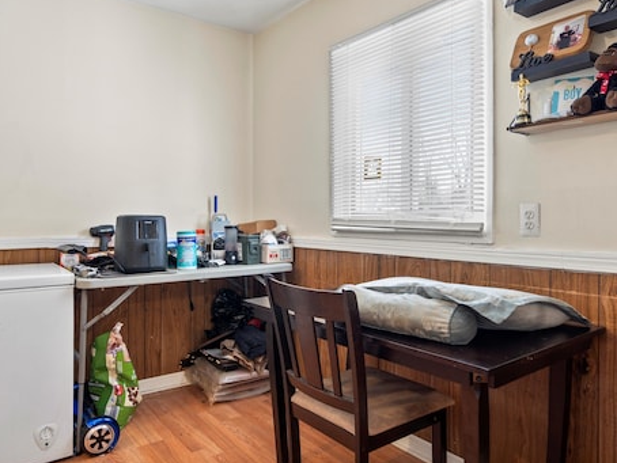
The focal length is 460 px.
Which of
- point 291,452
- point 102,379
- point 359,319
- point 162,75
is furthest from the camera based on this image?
point 162,75

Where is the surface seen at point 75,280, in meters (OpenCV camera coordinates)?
(-1.11, 0.23, 2.16)

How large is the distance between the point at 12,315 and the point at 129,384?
73 centimetres

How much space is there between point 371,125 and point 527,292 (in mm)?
1162

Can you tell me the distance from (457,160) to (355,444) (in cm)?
125

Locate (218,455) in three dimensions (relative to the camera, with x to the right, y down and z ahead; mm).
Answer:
(-429, 1054, 2225)

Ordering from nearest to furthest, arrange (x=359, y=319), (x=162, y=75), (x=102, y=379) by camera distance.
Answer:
(x=359, y=319) < (x=102, y=379) < (x=162, y=75)

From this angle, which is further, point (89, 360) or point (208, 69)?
point (208, 69)

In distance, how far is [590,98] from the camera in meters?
1.53

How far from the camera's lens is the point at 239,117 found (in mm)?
3389

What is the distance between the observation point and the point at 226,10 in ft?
9.86

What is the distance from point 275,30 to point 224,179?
1.12 metres

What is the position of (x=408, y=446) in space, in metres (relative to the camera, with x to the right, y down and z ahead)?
(0.48, 1.03, 2.31)

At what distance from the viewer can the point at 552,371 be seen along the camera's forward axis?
1.66 m

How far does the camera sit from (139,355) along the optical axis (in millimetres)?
2916

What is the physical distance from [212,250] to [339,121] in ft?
3.70

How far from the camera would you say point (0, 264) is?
8.00 feet

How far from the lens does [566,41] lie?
1.62 m

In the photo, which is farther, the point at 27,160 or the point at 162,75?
the point at 162,75

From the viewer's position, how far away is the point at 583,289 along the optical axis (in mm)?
1674

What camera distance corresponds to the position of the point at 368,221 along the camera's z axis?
2.51 m

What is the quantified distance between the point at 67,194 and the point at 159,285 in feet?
2.59
